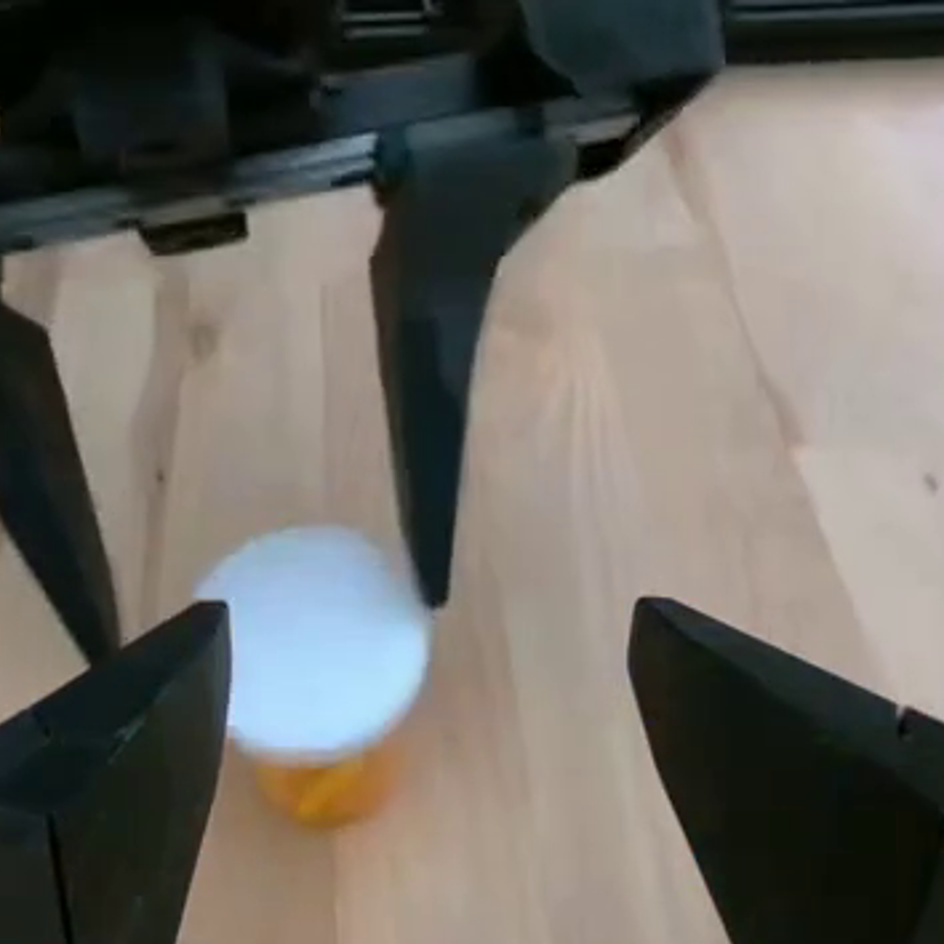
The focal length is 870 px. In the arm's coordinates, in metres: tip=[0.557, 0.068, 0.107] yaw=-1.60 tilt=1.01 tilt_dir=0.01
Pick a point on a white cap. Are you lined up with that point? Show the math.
White cap: pixel (326, 612)
Going straight down, the gripper lands at: (416, 856)
Gap right in the picture: about -0.017 m
Gap up in the picture: about 0.026 m
Picture right, in the arm's axes = (cos(yaw), sin(yaw)) = (cos(-1.60), sin(-1.60)) = (-0.029, -1.000)
Picture up, in the arm's axes = (-sin(yaw), cos(yaw)) = (1.000, -0.029)
Move = gap right * picture right + gap up * picture up = -0.017 * (-0.029, -1.000) + 0.026 * (1.000, -0.029) = (0.026, 0.016) m
New position = tip + move = (0.557, 0.068) + (0.026, 0.016) = (0.583, 0.084) m
Length of the move = sqrt(0.026^2 + 0.016^2) = 0.031 m
Lined up (within 0.02 m)? 0.031 >= 0.02, so no
